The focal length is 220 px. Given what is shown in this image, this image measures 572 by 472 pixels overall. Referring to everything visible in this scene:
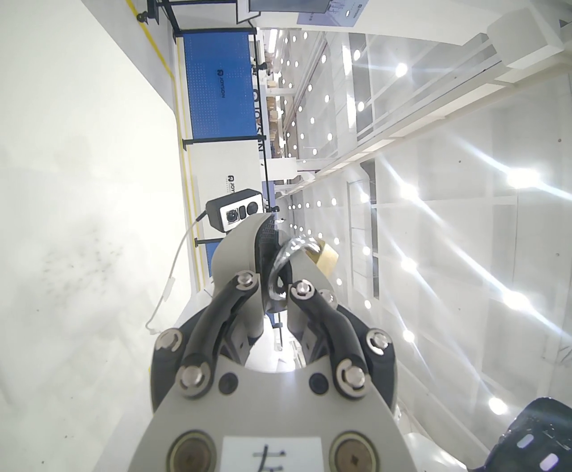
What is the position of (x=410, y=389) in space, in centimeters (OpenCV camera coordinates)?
(414.3, 476.9, 634.1)

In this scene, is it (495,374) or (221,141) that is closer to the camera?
(221,141)

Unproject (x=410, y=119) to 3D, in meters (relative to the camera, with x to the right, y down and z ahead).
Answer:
(3.465, -3.061, 5.410)

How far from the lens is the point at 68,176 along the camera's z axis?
0.233 meters

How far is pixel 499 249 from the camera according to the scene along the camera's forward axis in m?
4.429

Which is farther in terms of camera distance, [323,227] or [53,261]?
[323,227]

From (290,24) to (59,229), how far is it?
3836 millimetres

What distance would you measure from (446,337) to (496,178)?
4.122m

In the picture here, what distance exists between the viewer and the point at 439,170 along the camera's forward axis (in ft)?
17.787

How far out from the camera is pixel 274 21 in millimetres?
2654

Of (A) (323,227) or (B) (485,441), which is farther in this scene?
(A) (323,227)

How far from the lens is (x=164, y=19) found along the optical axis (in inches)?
89.06

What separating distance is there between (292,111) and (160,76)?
22.278 ft

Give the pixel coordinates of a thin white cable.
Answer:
(174,261)

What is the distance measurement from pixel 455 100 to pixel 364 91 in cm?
241.7

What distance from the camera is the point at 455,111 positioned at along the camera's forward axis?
197.51 inches

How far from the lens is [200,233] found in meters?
3.299

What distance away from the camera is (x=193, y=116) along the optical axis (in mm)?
2871
